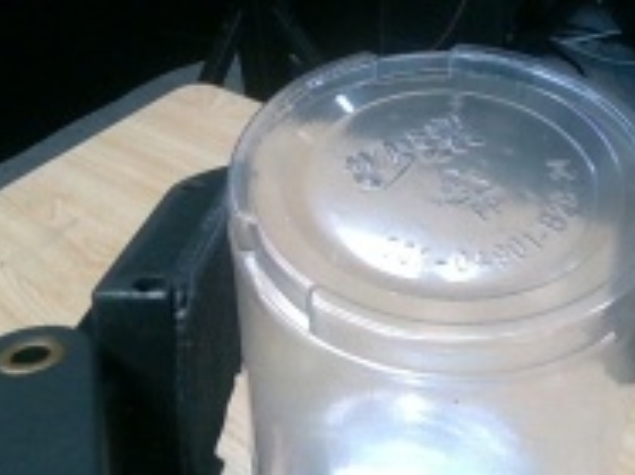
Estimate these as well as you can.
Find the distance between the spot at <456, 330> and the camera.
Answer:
7.1cm
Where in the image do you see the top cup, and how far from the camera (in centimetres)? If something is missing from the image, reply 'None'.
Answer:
<453, 225>, 8.0cm
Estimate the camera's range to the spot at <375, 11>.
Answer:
147.0cm
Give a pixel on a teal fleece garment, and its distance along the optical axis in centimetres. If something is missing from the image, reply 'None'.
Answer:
None
